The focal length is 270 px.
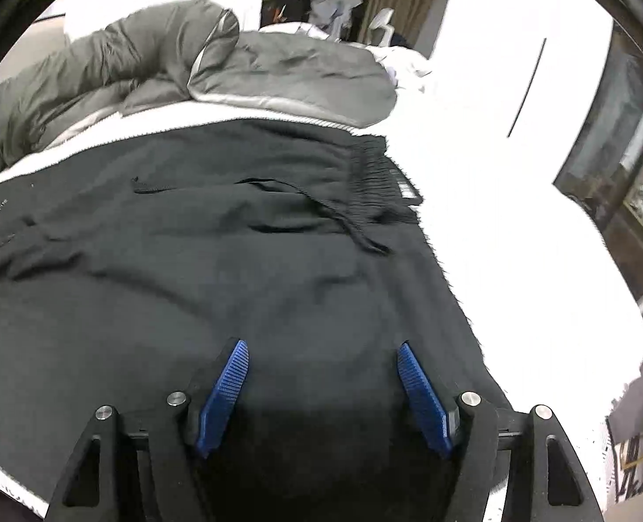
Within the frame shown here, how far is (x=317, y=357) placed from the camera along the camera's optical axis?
11.6 cm

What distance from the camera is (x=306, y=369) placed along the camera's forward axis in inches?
4.41

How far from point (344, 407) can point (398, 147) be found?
361 millimetres

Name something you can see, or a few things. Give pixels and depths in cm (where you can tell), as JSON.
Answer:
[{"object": "duvet", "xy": [134, 71]}, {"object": "pants", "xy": [222, 260], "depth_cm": 14.8}]

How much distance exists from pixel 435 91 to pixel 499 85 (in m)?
0.498

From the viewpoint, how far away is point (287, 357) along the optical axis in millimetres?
116

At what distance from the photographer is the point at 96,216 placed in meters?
0.167

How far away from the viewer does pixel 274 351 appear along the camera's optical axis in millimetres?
117

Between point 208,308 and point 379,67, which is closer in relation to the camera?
point 208,308

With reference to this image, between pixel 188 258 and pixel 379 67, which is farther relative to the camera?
pixel 379 67

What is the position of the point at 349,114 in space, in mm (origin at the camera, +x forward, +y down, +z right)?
(397, -244, 47)

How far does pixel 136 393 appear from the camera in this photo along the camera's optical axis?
0.094 m

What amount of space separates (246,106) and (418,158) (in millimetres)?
334

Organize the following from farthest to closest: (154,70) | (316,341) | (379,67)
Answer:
(379,67) → (154,70) → (316,341)

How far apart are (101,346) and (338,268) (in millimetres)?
145

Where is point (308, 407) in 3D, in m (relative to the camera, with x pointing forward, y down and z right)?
(0.101, 0.061, -0.005)

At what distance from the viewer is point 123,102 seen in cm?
43.0

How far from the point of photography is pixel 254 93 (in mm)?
433
